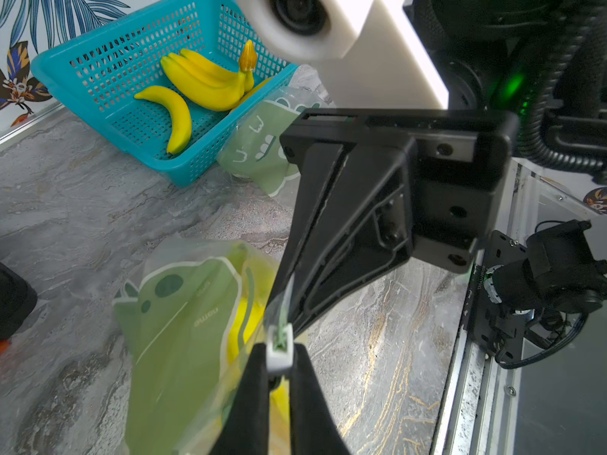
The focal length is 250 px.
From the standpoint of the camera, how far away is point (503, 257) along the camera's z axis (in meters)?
0.462

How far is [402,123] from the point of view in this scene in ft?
0.418

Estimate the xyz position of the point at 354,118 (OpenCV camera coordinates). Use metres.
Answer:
(0.026, -0.055, 0.136)

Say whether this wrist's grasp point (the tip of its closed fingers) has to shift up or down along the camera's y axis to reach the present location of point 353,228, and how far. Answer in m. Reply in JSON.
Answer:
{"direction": "up", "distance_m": 0.046}

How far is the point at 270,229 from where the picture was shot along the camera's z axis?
391 millimetres

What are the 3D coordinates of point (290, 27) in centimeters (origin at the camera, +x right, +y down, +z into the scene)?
(-0.5, -6.5, 8.5)

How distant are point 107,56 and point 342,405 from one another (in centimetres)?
57.6

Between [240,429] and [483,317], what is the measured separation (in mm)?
451

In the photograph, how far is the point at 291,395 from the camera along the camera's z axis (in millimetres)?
72

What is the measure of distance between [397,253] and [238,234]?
27.3 centimetres

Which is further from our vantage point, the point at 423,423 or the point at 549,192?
the point at 549,192

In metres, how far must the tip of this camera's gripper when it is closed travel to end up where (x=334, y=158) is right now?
0.087

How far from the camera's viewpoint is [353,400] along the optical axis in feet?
1.078

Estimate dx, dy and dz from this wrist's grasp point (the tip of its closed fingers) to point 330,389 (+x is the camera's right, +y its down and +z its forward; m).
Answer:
(0.039, 0.140, 0.230)

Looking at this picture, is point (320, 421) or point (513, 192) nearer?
point (320, 421)

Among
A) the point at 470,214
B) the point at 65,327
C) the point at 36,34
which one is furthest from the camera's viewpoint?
the point at 36,34

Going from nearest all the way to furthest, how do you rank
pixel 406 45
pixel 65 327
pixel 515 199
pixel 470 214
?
pixel 406 45 < pixel 470 214 < pixel 65 327 < pixel 515 199

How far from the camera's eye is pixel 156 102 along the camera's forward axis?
1.408ft

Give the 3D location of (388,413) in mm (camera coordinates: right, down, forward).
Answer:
(102, 213, 333)

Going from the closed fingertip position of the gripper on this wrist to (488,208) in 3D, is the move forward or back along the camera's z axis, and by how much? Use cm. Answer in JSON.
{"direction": "forward", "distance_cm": 2.4}

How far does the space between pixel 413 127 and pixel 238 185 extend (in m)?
0.327

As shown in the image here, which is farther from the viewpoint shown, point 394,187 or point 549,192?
point 549,192

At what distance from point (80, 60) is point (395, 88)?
457 mm

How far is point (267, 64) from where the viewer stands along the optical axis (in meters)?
0.492

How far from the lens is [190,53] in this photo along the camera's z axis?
440mm

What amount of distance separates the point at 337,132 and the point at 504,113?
69 millimetres

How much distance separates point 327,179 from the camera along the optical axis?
0.402 feet
